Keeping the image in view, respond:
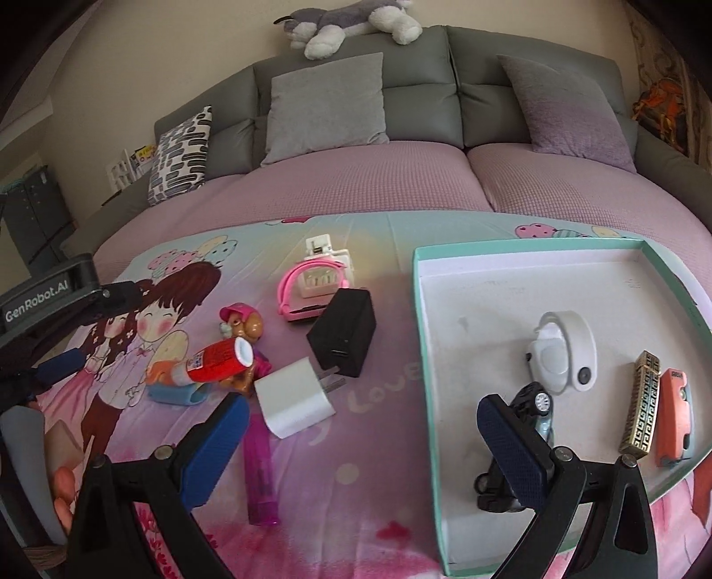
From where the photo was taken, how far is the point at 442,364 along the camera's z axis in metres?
0.177

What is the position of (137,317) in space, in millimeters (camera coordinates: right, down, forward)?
(-310, 4, 289)

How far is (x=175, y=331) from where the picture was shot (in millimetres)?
257

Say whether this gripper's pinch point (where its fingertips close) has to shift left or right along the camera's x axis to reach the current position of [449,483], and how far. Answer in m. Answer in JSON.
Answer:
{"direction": "right", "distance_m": 0.048}

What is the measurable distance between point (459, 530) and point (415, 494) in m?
0.034

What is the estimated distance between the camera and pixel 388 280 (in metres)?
0.249

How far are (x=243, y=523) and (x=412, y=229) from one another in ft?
1.049

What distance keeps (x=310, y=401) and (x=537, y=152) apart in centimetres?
77.8

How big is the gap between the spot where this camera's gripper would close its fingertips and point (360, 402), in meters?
0.050

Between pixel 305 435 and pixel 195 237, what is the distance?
452 mm

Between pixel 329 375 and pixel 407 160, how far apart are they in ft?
1.708

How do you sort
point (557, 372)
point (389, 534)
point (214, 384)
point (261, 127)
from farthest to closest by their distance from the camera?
point (261, 127), point (214, 384), point (557, 372), point (389, 534)

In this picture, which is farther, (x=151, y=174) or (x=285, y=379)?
(x=151, y=174)

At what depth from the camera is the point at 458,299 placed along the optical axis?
21.4 cm

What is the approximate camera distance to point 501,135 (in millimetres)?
634

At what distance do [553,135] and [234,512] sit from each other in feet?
3.014

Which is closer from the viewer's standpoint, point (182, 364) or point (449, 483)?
point (449, 483)

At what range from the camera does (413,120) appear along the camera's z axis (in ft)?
2.268

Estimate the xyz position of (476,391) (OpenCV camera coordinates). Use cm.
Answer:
(7.4, 4.9, 15.8)

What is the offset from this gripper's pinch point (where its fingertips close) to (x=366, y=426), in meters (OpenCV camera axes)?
(0.002, 0.034, 0.033)

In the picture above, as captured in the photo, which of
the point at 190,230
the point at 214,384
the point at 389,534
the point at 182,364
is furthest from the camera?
the point at 190,230

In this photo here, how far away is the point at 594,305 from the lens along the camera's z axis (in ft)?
0.575

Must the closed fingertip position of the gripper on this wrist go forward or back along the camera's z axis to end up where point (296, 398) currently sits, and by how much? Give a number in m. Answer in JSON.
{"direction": "forward", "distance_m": 0.030}

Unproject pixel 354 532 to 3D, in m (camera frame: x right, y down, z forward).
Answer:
(-0.003, 0.119, 0.115)

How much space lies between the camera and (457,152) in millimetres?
665

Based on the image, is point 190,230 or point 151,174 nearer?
point 190,230

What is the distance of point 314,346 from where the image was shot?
17.8 centimetres
